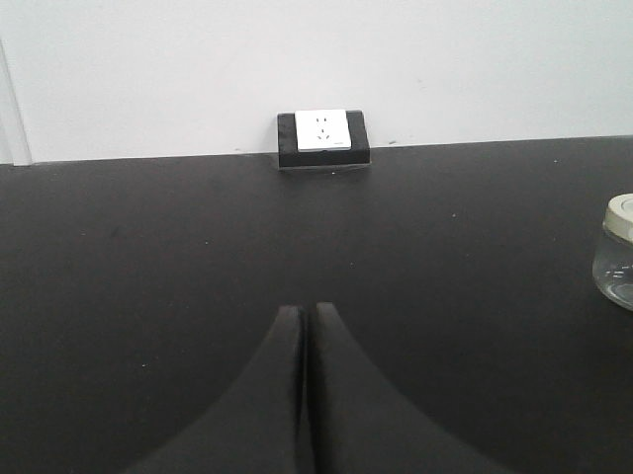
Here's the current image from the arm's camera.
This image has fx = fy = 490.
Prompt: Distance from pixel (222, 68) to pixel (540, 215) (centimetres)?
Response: 52.8 centimetres.

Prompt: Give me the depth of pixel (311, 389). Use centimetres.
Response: 10.7 centimetres.

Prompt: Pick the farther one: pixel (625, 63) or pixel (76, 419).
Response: Pixel (625, 63).

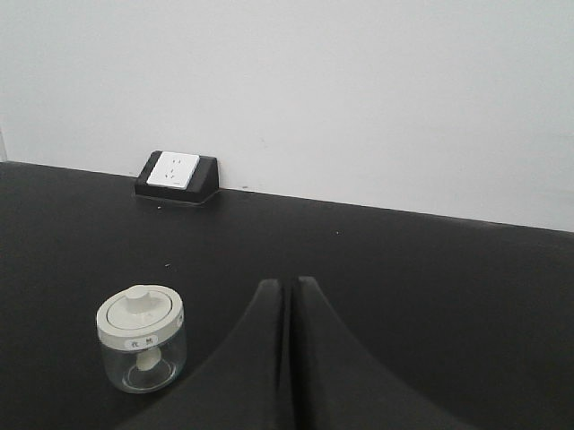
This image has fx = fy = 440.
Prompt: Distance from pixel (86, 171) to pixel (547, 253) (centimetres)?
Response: 94.4 centimetres.

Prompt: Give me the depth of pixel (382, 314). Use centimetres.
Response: 55.0 centimetres.

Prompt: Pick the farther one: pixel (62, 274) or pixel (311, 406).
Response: Pixel (62, 274).

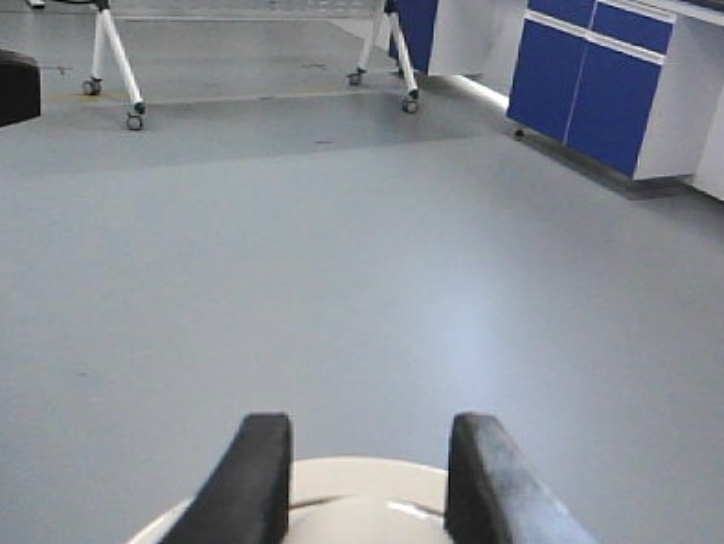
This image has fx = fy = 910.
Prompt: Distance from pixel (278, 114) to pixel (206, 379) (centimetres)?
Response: 204.7 centimetres.

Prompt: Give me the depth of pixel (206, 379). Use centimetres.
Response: 197.4 centimetres.

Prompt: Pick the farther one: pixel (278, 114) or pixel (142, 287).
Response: Pixel (278, 114).

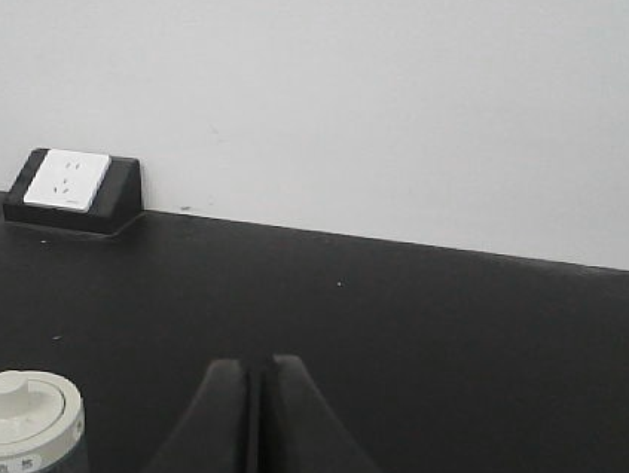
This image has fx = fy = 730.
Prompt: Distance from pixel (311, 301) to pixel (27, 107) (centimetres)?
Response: 46.6 centimetres.

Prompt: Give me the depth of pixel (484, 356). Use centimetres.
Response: 64.4 centimetres.

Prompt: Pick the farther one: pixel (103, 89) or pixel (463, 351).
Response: Pixel (103, 89).

